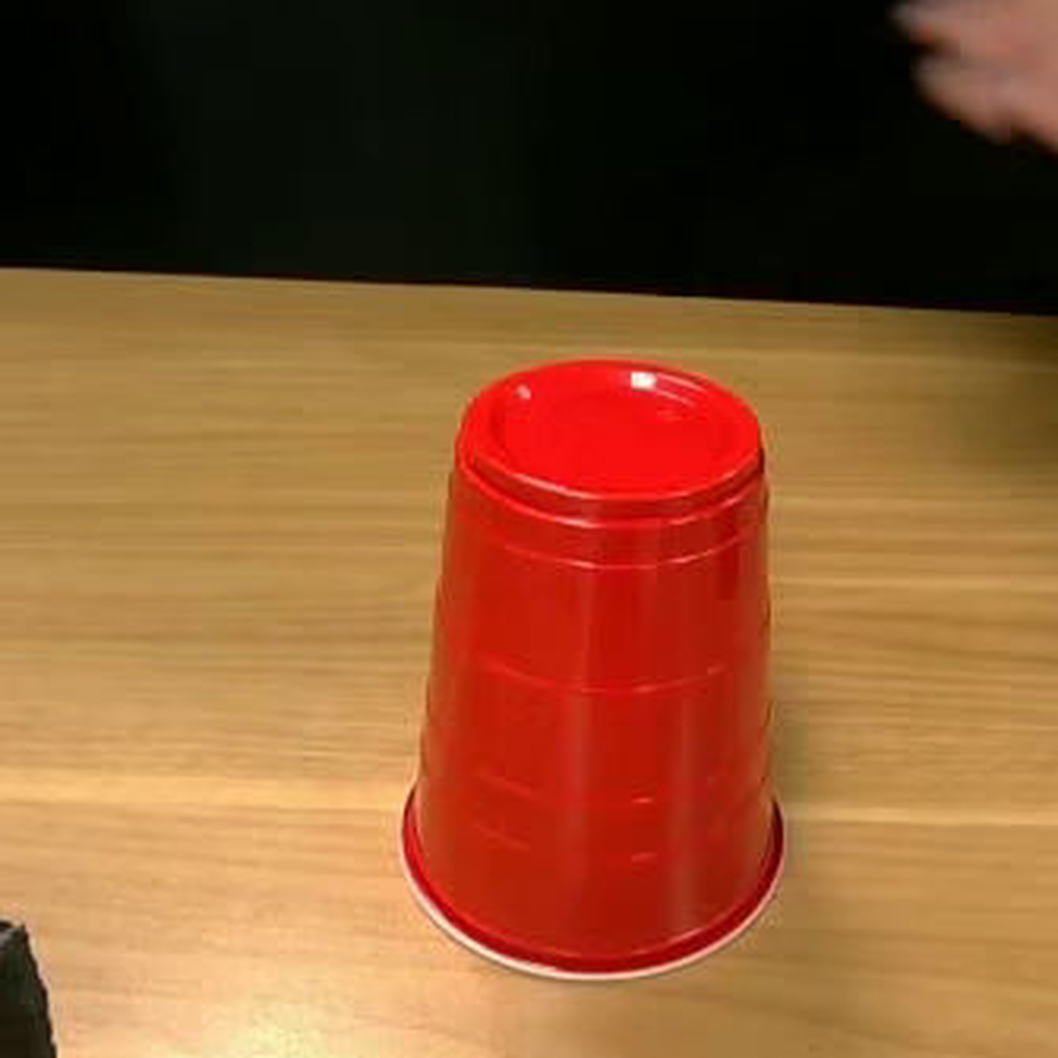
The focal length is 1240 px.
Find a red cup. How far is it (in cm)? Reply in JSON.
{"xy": [589, 825], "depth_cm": 25.6}
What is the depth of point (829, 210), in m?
0.66
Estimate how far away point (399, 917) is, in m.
0.28
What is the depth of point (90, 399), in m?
0.49
